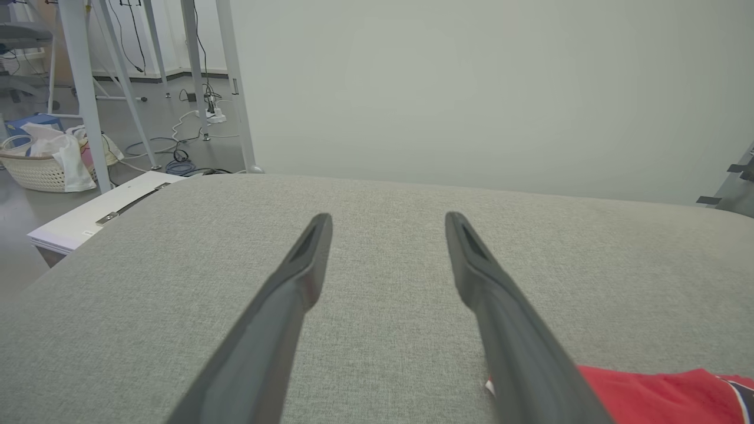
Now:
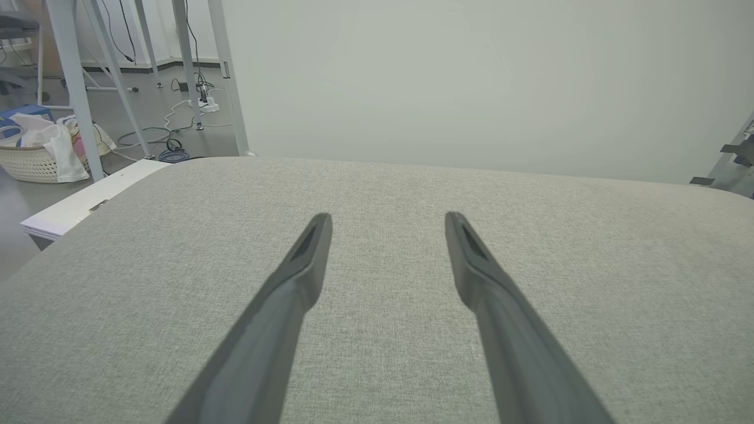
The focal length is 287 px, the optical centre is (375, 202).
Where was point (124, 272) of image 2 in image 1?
[131, 297]
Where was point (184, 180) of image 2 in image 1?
[192, 199]
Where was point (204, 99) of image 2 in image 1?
[211, 110]
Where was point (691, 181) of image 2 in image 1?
[698, 201]
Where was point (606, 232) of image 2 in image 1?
[614, 259]
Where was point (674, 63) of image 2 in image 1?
[680, 84]
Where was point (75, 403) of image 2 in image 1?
out of view
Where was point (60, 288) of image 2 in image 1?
[67, 312]
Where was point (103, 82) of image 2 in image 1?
[113, 91]
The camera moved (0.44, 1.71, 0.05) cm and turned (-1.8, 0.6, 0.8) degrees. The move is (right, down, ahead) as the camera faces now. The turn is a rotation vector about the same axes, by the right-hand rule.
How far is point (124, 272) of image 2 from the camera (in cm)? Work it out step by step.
In image 1: (131, 297)
Lens distortion: too large to triangulate
Depth by eye: about 25.1 cm
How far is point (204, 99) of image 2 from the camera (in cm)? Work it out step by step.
In image 1: (211, 110)
Lens distortion: small
With the camera's turn undone = (211, 110) rotated by (1.8, -0.6, -0.8) degrees = (204, 102)
Disparity in y = 102 - 99 = 3 px, too small to triangulate
Depth by eye: about 177.6 cm
